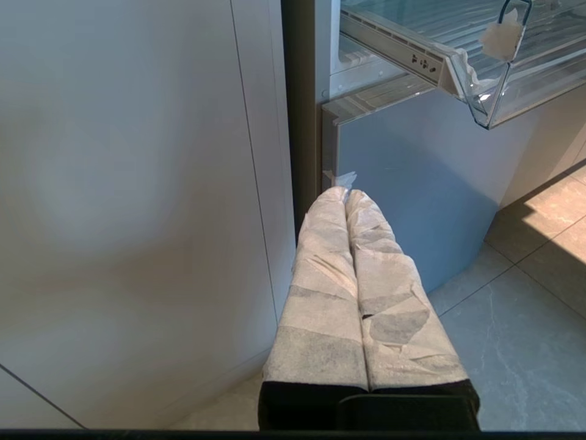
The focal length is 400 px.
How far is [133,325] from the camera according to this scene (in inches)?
29.16

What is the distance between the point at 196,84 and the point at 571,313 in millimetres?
1306

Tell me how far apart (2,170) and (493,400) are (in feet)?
3.878

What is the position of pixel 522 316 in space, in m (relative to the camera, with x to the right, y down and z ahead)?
(0.711, 0.300, 1.224)

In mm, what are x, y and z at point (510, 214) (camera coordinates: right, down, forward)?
(828, -24, 1508)

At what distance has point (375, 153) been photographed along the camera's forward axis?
0.668m

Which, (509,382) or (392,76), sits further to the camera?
(509,382)

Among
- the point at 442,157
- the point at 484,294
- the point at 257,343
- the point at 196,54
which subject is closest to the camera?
the point at 196,54

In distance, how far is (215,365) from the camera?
0.991m

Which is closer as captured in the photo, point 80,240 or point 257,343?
point 80,240

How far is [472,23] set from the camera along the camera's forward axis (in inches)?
26.98

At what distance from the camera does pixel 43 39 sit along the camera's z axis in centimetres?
40.2

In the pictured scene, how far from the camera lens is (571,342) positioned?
1.161m

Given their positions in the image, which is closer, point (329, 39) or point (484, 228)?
point (329, 39)

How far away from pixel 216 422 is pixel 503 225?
3.880ft

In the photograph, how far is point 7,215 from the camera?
0.494 metres

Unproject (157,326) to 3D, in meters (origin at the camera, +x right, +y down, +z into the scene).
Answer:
(-0.261, 0.202, 0.778)

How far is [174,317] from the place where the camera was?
78.9cm

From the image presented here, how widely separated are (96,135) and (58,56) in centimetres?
9.7

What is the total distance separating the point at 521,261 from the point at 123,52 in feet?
4.512

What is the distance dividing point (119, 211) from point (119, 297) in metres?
0.181

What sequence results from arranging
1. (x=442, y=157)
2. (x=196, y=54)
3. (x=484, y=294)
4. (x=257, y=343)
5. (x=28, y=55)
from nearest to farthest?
(x=28, y=55) < (x=196, y=54) < (x=442, y=157) < (x=257, y=343) < (x=484, y=294)

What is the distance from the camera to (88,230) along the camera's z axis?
0.567m
